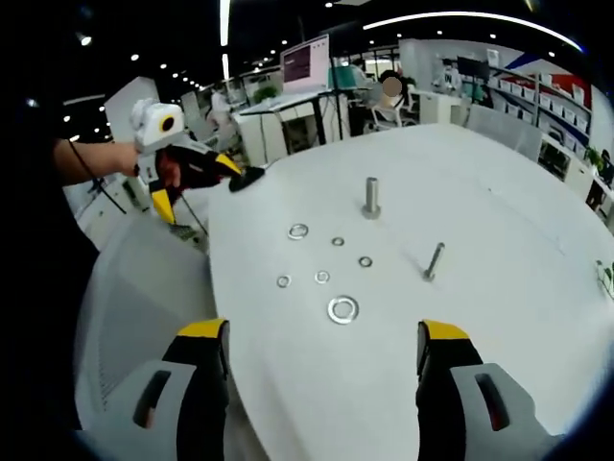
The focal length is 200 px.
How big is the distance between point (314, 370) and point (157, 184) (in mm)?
282

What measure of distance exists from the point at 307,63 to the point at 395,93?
1.728 metres

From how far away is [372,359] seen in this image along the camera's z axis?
6.74 inches

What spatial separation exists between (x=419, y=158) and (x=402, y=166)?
0.287 feet

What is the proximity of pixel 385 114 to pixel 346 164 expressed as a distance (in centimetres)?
192.1

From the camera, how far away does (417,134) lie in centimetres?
64.8

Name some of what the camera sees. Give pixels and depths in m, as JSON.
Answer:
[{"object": "large washer", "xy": [342, 309], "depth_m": 0.220}]

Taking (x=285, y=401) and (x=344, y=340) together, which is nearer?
(x=285, y=401)

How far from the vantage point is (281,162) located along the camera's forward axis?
0.574 metres

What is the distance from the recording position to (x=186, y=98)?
2992mm

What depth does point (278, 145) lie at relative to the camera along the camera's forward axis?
205.9 centimetres

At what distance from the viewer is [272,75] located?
335.3cm

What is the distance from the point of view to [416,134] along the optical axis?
2.114 feet

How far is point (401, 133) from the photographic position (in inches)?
26.17

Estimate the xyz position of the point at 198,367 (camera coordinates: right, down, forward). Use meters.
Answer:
(-0.047, 0.054, 0.060)

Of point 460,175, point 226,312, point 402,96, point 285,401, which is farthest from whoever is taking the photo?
point 402,96

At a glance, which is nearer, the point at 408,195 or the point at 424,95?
the point at 408,195

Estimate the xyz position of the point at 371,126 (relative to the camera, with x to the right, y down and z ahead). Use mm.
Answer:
(676, -1287, 2094)
